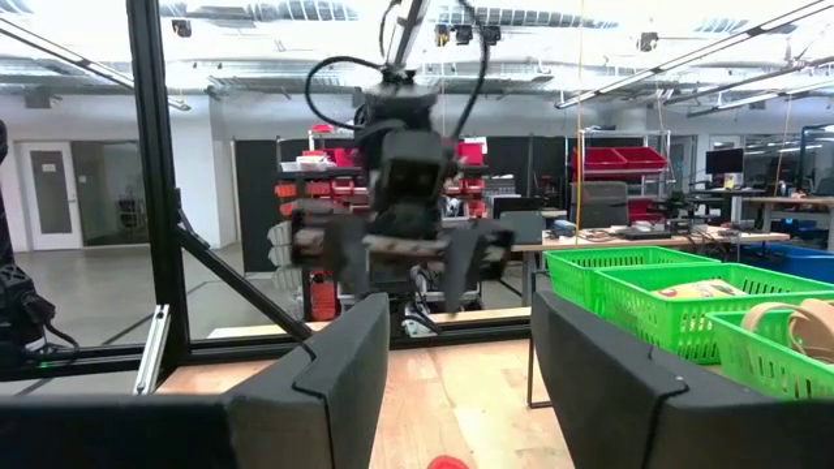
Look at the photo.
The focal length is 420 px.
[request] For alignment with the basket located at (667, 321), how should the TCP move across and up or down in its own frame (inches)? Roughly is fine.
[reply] 7 inches right; 4 inches down
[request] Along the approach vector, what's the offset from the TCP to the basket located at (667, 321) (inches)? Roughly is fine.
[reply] about 7 inches
